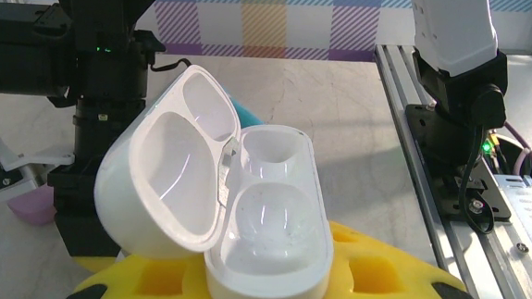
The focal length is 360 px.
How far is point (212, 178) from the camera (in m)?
0.071
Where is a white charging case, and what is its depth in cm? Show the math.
Location: (268, 241)
Edges: (125, 130), (328, 270)
Apparent size = √((328 - 125)² + (270 - 130)²) = 247 px
True size ≈ 4.0 cm
Depth = focal length · true size / apparent size = 360 · 4.0 / 247 = 5.8 cm
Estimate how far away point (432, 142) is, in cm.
43.3
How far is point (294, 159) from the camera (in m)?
0.087
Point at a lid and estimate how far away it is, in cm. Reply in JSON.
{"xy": [173, 180], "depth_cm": 6.2}
